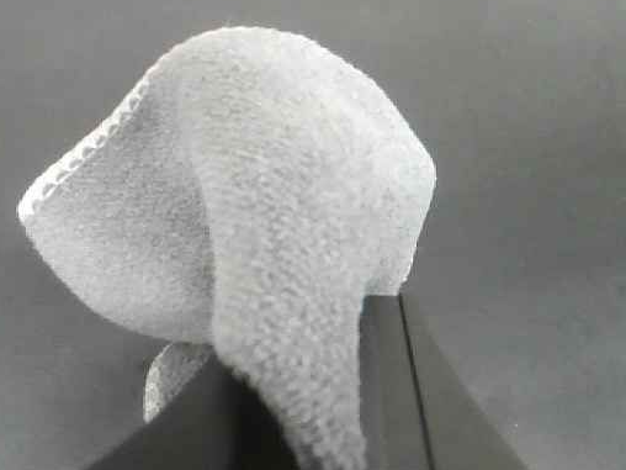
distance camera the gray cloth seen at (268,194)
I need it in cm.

9.5

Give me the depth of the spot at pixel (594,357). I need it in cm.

34.4

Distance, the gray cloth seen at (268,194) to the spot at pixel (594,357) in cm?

30.8

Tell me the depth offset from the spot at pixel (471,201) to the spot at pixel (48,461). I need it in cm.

-8.0

